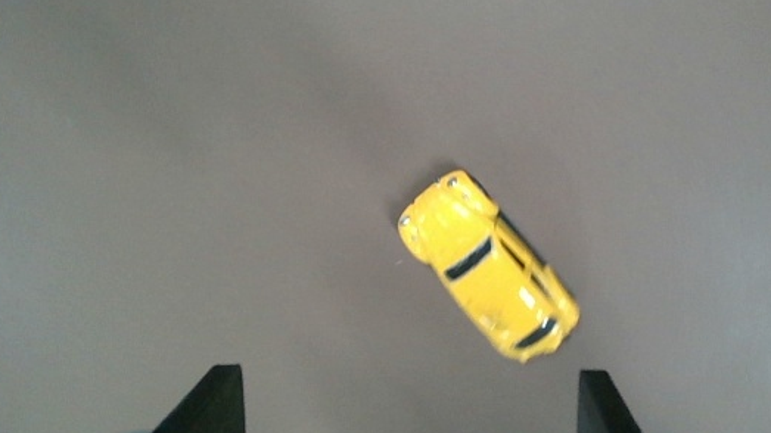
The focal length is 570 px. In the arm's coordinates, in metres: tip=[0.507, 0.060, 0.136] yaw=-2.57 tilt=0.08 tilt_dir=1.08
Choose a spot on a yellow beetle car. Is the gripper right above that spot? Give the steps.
Yellow beetle car: pixel (454, 229)
Spot straight below the gripper: (445, 261)
Error right in the picture ~ 0.005 m
Error up in the picture ~ 0.016 m
Picture right, in the arm's axes = (cos(yaw), sin(yaw)) = (cos(-2.57), sin(-2.57)) = (-0.841, -0.541)
Picture up, in the arm's axes = (-sin(yaw), cos(yaw)) = (0.541, -0.841)
Move = error right * picture right + error up * picture up = 0.005 * (-0.841, -0.541) + 0.016 * (0.541, -0.841) = (0.004, -0.016) m
Goal = tip + move = (0.507, 0.060) + (0.004, -0.016) = (0.511, 0.044) m
Length of the move = sqrt(0.004**2 + (-0.016)**2) = 0.016 m
Lined up (within 0.02 m)? 0.016 < 0.02, so yes
